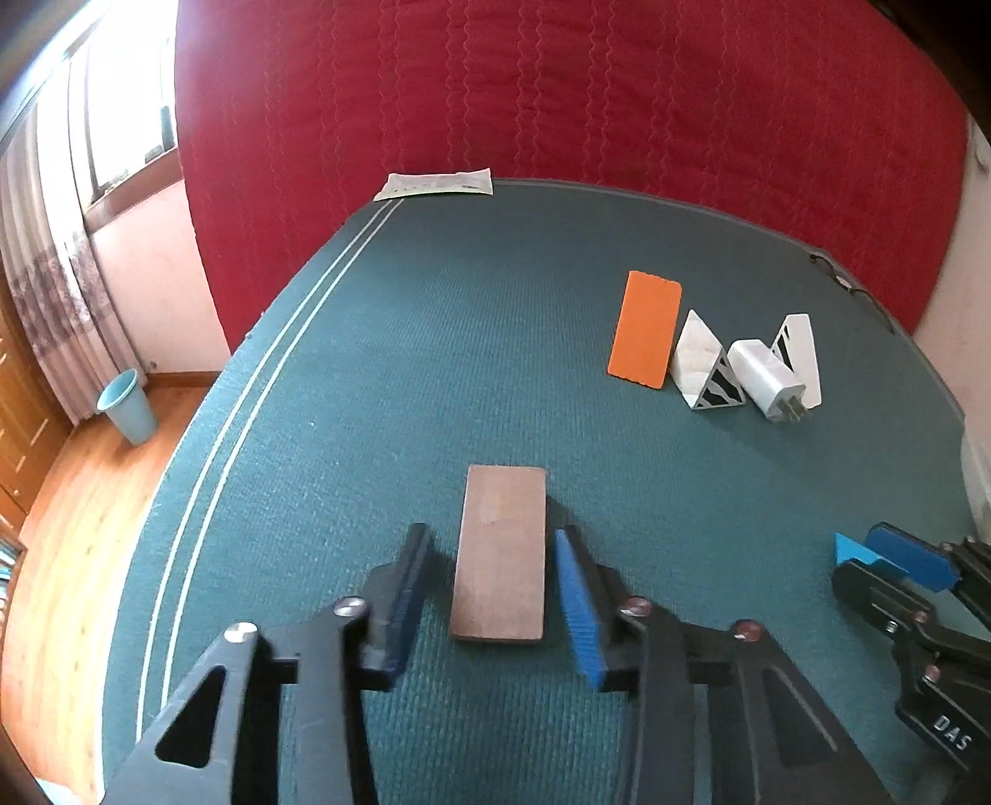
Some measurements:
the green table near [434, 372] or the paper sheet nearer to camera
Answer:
The green table.
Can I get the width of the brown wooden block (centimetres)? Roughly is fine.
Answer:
3 cm.
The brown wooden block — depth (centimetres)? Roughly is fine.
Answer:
11 cm.
